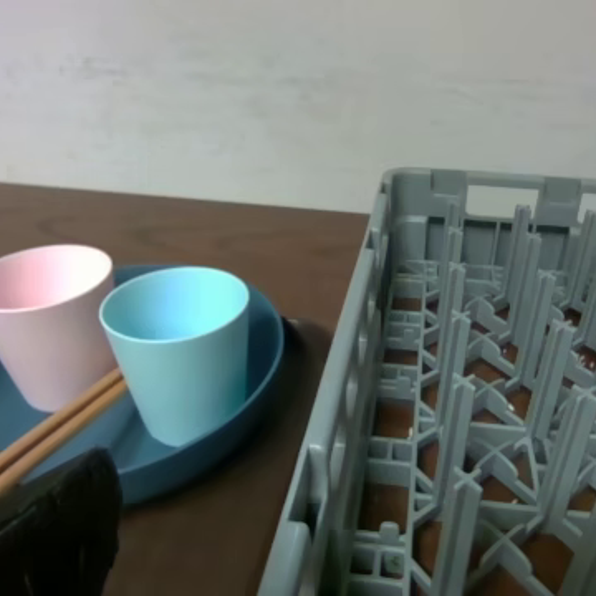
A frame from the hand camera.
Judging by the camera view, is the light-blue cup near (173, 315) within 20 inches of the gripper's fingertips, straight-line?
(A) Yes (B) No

(A) Yes

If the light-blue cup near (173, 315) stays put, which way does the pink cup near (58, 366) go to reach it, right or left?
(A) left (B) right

(B) right

